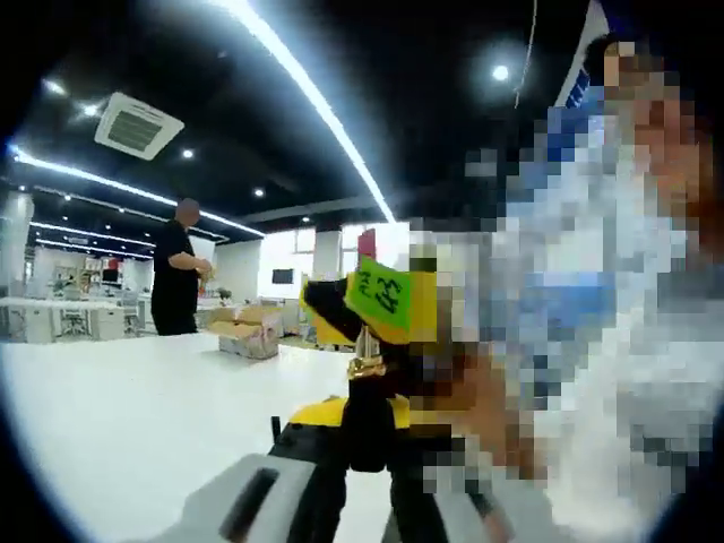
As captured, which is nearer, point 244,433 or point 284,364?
point 244,433

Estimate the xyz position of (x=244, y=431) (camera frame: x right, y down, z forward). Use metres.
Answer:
(-0.208, 0.249, 0.310)

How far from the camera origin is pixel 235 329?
73.8 centimetres

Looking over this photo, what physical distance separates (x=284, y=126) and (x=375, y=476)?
3005mm

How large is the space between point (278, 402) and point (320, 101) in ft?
6.95

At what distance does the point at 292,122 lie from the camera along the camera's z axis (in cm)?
214.7

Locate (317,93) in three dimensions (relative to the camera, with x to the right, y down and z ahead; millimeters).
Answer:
(-409, -1558, 1447)

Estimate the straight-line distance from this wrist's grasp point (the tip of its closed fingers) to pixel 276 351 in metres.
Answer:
0.84

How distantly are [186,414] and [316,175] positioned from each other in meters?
3.76

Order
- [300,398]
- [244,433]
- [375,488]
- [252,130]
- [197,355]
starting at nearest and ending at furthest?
[375,488]
[244,433]
[300,398]
[197,355]
[252,130]

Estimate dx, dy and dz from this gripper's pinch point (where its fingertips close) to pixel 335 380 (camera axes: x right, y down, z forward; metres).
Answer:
(-0.088, 0.218, 0.504)

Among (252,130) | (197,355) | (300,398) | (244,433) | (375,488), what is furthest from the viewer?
(252,130)

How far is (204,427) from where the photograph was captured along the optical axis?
28.5 centimetres

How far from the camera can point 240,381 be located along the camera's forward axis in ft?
1.75

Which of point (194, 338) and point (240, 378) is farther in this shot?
point (194, 338)

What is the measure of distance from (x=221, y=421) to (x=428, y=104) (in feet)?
9.27

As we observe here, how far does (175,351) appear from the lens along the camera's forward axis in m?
0.67

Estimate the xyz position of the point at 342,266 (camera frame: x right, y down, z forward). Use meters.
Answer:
(-0.556, -0.403, 5.194)

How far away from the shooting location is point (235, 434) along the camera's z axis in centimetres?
29.1

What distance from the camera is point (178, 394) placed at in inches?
14.49

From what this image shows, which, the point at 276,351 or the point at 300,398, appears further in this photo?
the point at 276,351

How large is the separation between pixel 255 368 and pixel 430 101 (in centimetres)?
268.0

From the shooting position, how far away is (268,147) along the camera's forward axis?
253.9 centimetres

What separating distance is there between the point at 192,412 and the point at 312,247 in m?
5.32

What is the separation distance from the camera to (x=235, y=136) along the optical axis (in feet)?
7.03

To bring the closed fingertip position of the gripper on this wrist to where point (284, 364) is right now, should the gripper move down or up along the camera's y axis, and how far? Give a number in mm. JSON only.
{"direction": "down", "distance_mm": 219}
